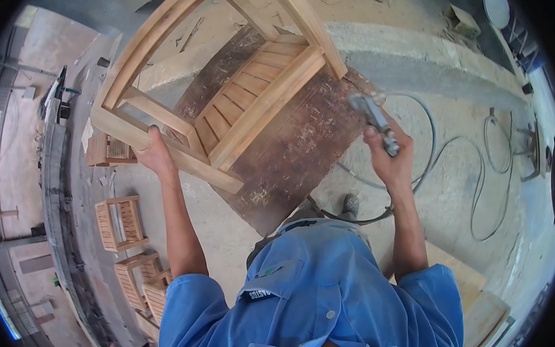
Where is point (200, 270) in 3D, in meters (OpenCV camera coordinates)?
(-0.148, 0.189, 0.326)

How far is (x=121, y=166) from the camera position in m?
1.72

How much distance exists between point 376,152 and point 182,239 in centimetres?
36.3

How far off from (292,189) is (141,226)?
1732 mm

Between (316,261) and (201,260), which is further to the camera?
(201,260)

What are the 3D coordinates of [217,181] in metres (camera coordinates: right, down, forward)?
(-0.157, 0.021, 0.498)

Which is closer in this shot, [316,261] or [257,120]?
[316,261]

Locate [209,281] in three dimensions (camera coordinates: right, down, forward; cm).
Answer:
(-11.7, 18.9, 29.0)

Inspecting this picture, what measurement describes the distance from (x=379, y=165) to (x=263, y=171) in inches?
20.05

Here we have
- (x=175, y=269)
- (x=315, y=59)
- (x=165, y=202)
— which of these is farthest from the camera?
(x=315, y=59)

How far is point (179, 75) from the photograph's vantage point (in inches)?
39.24

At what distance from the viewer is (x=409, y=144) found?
0.767 ft

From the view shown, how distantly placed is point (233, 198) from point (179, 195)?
1.225 feet

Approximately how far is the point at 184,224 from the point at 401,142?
39.8 centimetres

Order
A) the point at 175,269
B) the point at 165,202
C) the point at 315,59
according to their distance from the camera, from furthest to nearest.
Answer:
1. the point at 315,59
2. the point at 165,202
3. the point at 175,269

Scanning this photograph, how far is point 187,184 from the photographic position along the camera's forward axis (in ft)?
4.85

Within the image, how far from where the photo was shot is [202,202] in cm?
145.2

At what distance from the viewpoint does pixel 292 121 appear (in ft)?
2.27

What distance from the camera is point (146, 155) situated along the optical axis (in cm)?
34.1

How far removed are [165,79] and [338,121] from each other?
1.10 meters

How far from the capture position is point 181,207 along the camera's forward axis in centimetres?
35.5

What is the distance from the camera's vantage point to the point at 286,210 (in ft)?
2.29
